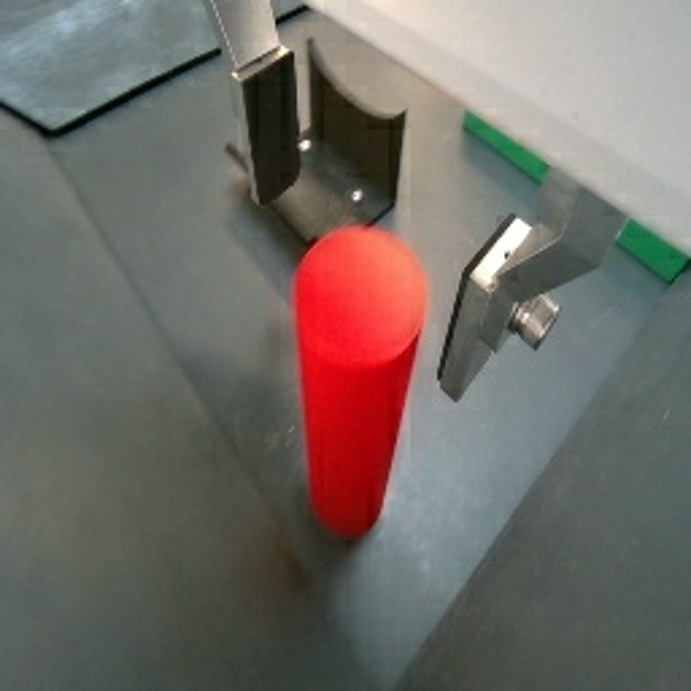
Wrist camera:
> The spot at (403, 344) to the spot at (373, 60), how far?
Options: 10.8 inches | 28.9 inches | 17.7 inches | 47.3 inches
17.7 inches
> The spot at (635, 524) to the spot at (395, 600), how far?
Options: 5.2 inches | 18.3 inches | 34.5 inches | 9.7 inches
5.2 inches
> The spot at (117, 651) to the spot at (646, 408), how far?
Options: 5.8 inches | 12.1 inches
12.1 inches
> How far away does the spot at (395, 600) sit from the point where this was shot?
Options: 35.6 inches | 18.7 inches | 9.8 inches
9.8 inches
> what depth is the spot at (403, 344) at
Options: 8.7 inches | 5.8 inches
5.8 inches
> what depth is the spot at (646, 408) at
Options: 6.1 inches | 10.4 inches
10.4 inches
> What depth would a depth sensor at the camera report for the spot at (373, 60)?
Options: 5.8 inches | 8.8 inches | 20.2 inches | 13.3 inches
20.2 inches
